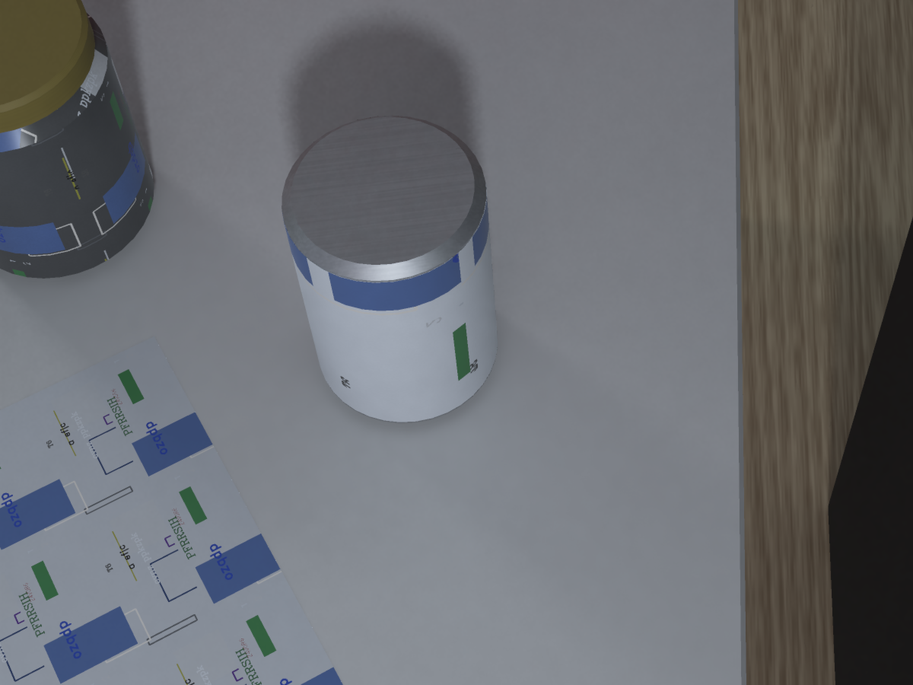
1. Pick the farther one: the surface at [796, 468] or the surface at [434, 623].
The surface at [796, 468].
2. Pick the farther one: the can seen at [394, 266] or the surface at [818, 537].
The surface at [818, 537].
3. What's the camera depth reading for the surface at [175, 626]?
0.628 m.
